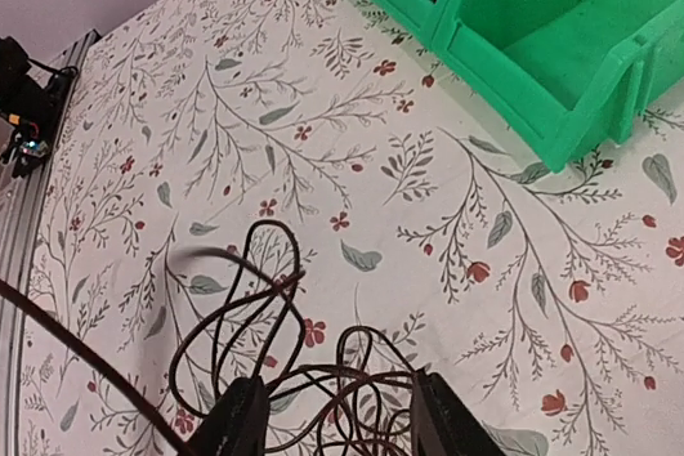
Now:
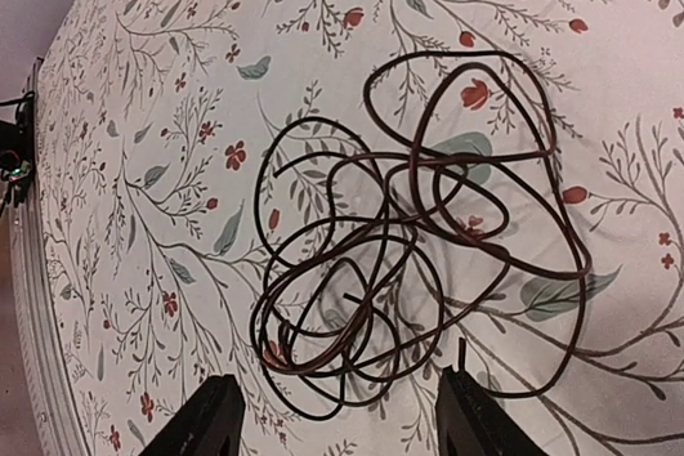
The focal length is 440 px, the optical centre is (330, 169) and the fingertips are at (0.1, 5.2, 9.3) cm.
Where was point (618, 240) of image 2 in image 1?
out of view
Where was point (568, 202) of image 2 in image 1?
out of view
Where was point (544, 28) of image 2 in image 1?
[626, 374]
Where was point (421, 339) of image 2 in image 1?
out of view
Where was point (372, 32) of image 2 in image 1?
[491, 299]
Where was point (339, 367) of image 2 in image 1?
out of view
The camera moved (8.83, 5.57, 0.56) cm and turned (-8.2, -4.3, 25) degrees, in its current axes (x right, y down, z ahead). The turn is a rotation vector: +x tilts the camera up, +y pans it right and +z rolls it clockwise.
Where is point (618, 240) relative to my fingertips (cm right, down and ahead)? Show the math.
Same point in image 1: out of view, so can't triangulate
Depth ≈ 11.3 cm
Right of the camera ≈ 8.8 cm
Down from the camera ≈ 2.2 cm
Offset = (right, down, depth) − fingertips = (8.8, 2.2, 11.3) − (0.1, 5.2, 9.3) = (8.7, -3.0, 2.0) cm
Between the fingers? no
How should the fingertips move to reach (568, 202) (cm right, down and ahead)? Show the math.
Same point in image 1: out of view, so can't triangulate
Depth ≈ 12.6 cm
Right of the camera ≈ 7.6 cm
Down from the camera ≈ 1.1 cm
Offset = (right, down, depth) − fingertips = (7.6, 1.1, 12.6) − (0.1, 5.2, 9.3) = (7.5, -4.1, 3.3) cm
Between the fingers? no
